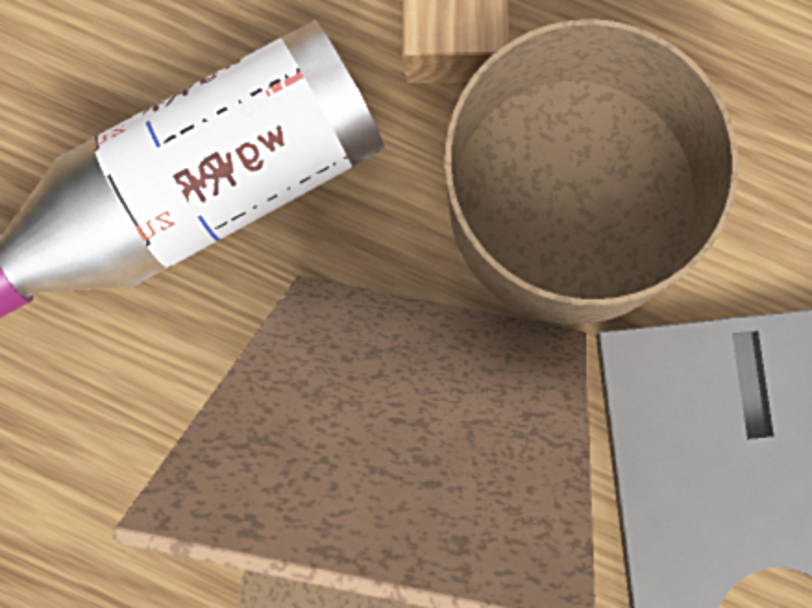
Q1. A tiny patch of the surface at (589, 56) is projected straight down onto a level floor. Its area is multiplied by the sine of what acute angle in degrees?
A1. 0 deg

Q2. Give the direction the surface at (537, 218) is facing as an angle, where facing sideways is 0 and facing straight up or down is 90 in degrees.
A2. 90 deg

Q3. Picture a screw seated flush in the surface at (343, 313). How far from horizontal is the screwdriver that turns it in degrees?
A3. 25 deg

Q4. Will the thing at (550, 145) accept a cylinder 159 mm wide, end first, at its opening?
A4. no

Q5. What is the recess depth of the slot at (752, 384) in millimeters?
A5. 12 mm

